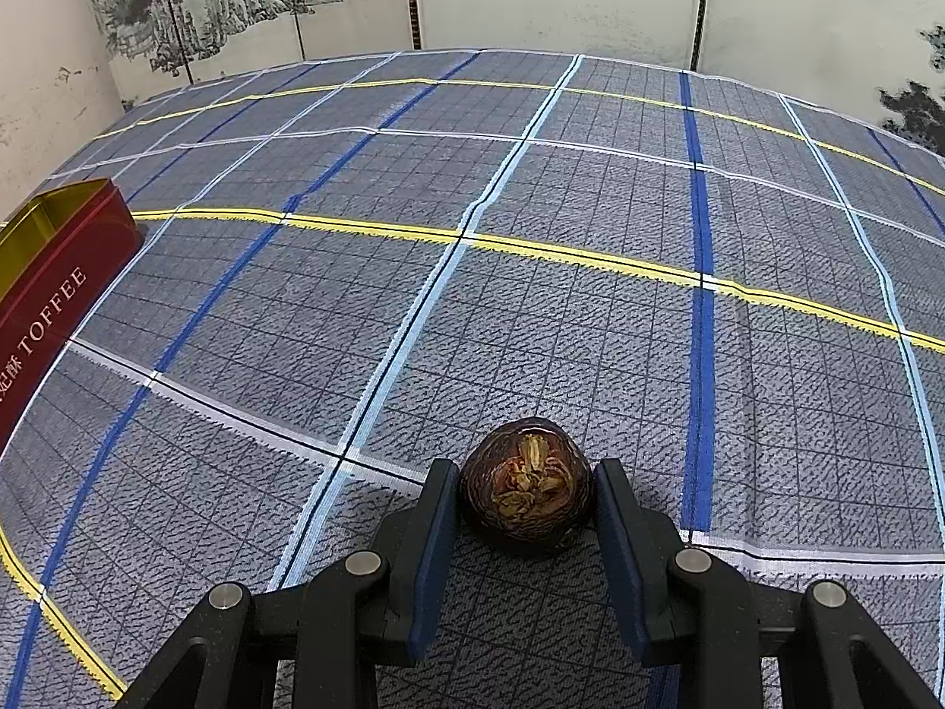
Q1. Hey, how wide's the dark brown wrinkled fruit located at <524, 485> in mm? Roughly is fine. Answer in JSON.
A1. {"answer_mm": 33}

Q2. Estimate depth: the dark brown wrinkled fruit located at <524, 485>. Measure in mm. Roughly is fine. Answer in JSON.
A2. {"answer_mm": 107}

